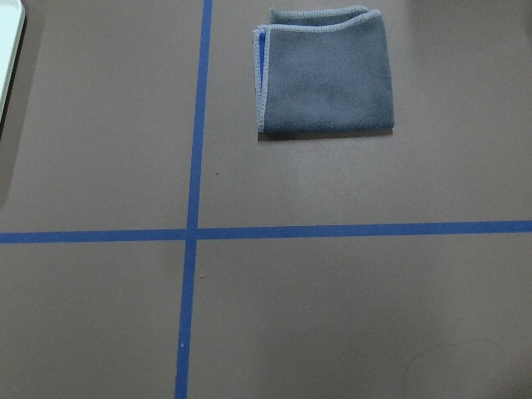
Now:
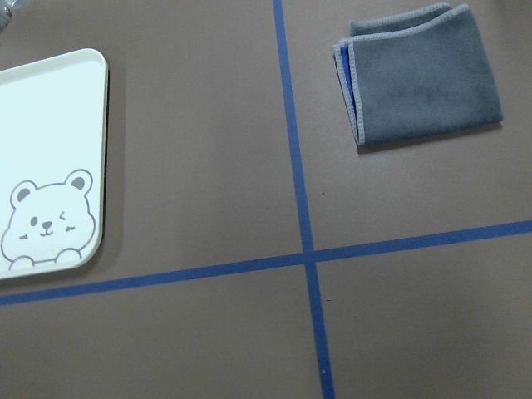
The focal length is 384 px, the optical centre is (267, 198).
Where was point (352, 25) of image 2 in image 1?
[273, 13]
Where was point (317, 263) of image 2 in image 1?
[198, 241]
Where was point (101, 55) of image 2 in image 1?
[20, 1]
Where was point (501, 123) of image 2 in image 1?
[393, 129]
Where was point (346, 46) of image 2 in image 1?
[264, 32]
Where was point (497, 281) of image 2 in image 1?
[360, 276]
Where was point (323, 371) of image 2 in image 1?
[182, 345]
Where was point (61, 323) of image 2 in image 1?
out of view
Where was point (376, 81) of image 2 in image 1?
[285, 72]
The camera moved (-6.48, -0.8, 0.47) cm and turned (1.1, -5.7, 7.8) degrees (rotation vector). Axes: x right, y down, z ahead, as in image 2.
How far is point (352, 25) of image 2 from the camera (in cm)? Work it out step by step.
Same point in image 1: (273, 13)
Lens distortion: small
With the camera's turn undone = (273, 13) rotated by (-1.1, 5.7, -7.8) degrees = (286, 20)
Shift in x = 286 - 352 = -66 px
Pixels from centre = 286 - 267 = 19 px
Depth = (focal length * move right - pixels from centre * move ahead) / shift = (384 * (-6.48) - 19 * 0.47) / (-66) = (-2488.32 - 8.93) / (-66) = -2497.25 / (-66) = 37.8 cm
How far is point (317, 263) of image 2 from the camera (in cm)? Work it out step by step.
Same point in image 1: (198, 241)
Lens distortion: small
With the camera's turn undone = (198, 241) rotated by (-1.1, 5.7, -7.8) degrees = (244, 254)
Shift in x = 244 - 317 = -73 px
Pixels from centre = 244 - 267 = -23 px
Depth = (focal length * move right - pixels from centre * move ahead) / shift = (384 * (-6.48) - (-23) * 0.47) / (-73) = (-2488.32 - (-10.81)) / (-73) = -2477.51 / (-73) = 33.9 cm
